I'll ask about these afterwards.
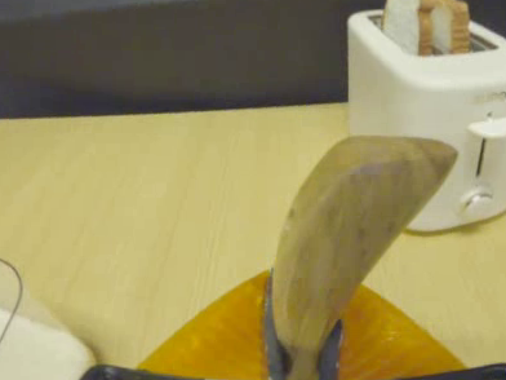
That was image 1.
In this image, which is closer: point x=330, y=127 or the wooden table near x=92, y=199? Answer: wooden table near x=92, y=199
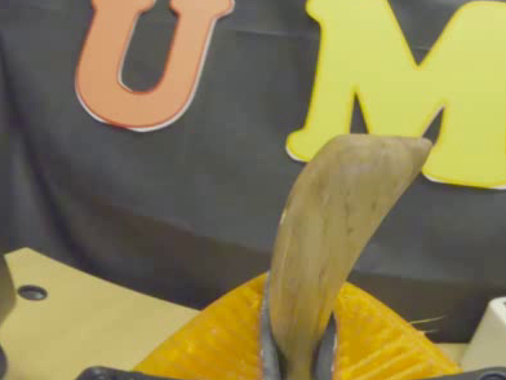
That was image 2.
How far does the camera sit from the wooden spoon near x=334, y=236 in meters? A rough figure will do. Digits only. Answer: 0.10
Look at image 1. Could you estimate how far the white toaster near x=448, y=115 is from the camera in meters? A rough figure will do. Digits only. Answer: 0.27
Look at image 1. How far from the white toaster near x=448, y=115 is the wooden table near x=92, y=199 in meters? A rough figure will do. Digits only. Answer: 0.36
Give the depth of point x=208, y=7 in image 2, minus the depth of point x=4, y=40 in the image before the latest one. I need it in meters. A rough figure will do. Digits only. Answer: 0.13
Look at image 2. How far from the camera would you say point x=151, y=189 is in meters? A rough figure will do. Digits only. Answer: 0.75
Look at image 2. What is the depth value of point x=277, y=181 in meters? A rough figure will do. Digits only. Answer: 0.67
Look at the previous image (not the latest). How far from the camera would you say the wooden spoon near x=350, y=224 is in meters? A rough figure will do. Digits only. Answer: 0.09
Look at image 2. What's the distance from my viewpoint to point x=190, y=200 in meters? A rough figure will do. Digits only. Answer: 0.72
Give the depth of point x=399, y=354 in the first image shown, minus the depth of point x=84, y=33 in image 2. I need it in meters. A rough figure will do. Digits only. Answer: -0.69
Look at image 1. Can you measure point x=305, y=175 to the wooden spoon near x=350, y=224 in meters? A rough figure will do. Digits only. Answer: 0.35
